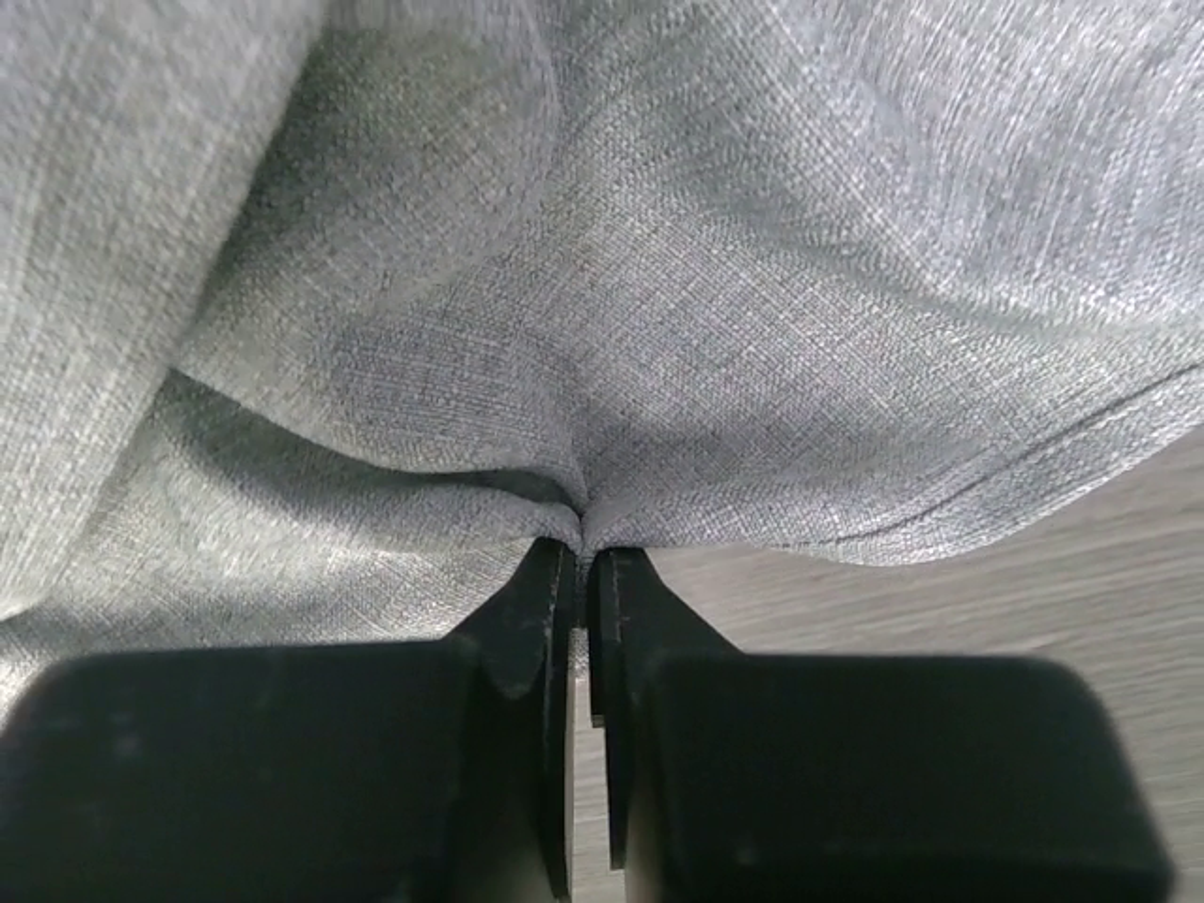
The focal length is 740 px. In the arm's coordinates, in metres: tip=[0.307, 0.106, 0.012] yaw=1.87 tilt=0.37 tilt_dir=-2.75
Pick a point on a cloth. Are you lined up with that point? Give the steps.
Cloth: pixel (390, 290)
Going straight down, the gripper lands at: (591, 539)
Gap right in the image ~ -0.033 m
Gap up in the image ~ 0.052 m
Image right, in the arm's axes = (cos(yaw), sin(yaw)) = (cos(1.87), sin(1.87)) = (-0.295, 0.956)
Image up, in the arm's axes = (-sin(yaw), cos(yaw)) = (-0.956, -0.295)
Move = gap right * image right + gap up * image up = -0.033 * (-0.295, 0.956) + 0.052 * (-0.956, -0.295) = (-0.040, -0.047) m
Goal = tip + move = (0.307, 0.106) + (-0.040, -0.047) = (0.267, 0.059) m
Distance to move = sqrt((-0.040)**2 + (-0.047)**2) = 0.062 m
Lined up (within 0.02 m)? 0.062 >= 0.02, so no
